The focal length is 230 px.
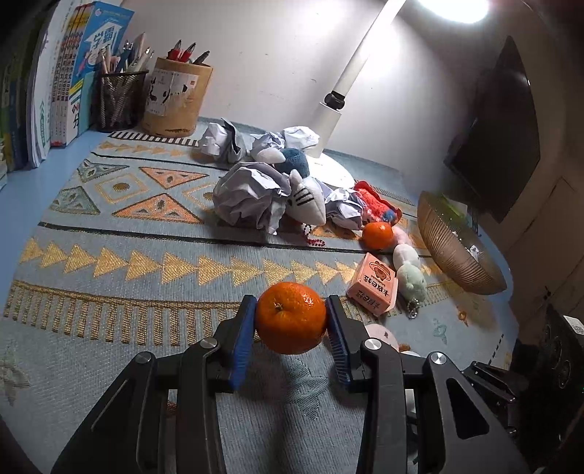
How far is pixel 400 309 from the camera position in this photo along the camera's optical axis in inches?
8.49

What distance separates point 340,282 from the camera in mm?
209

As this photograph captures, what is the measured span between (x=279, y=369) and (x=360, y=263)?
15.8cm

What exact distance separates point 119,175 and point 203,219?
116 mm

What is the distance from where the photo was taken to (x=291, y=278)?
0.19 metres

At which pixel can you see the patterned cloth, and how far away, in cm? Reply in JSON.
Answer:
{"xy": [110, 262], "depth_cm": 12.2}

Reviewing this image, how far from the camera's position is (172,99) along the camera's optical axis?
0.773ft

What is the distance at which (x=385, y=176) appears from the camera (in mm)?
555

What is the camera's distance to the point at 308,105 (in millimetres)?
387

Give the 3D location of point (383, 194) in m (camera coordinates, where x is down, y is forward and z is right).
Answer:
(-0.113, 0.479, 0.217)

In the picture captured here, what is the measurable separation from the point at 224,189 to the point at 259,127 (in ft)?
0.93

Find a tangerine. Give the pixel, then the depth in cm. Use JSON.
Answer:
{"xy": [291, 317], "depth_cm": 10.2}

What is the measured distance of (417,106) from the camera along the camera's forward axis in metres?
0.43

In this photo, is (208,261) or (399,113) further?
(399,113)

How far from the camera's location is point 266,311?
106 mm

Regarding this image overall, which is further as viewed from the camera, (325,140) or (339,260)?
(325,140)

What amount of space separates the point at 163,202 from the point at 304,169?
137 mm

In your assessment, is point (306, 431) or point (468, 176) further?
point (468, 176)

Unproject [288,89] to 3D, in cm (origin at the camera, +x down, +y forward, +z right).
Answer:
(-29.4, 35.4, -0.2)
